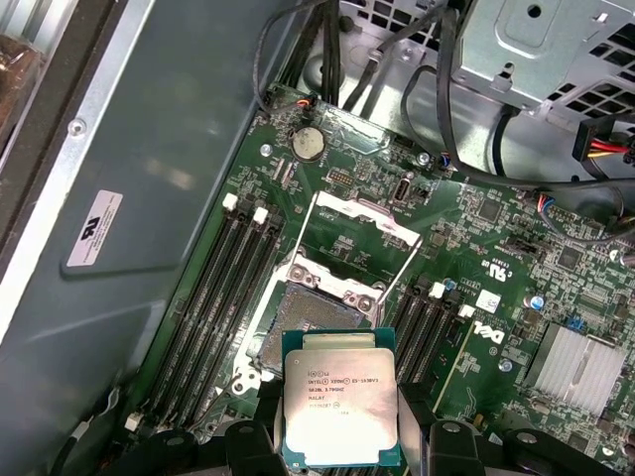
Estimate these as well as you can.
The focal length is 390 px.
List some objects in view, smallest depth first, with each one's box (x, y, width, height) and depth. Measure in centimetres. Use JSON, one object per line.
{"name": "metal CPU socket", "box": [284, 339, 114, 127], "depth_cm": 14.5}
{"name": "black cable", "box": [437, 9, 198, 182], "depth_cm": 18.6}
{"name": "black cable", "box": [342, 8, 101, 103], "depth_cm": 22.1}
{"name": "black cable", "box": [252, 0, 76, 115], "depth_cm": 22.8}
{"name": "black cable", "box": [539, 206, 96, 39], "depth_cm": 23.1}
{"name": "silver heatsink", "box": [525, 324, 100, 92], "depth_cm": 23.7}
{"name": "black cable", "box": [400, 65, 37, 86], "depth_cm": 24.8}
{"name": "green motherboard", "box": [128, 102, 507, 370], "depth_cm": 24.9}
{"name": "black RAM slot", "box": [182, 219, 100, 206], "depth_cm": 25.1}
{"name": "black RAM slot", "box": [164, 225, 96, 195], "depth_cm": 25.1}
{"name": "black RAM slot", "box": [155, 214, 93, 208], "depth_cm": 25.2}
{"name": "black RAM slot", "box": [149, 212, 88, 198], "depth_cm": 25.2}
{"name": "black cable", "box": [492, 104, 28, 73], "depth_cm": 25.7}
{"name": "black cable", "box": [330, 0, 11, 106], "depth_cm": 25.7}
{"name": "black cable", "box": [321, 0, 11, 103], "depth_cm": 26.4}
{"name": "black cable", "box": [280, 5, 43, 82], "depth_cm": 26.8}

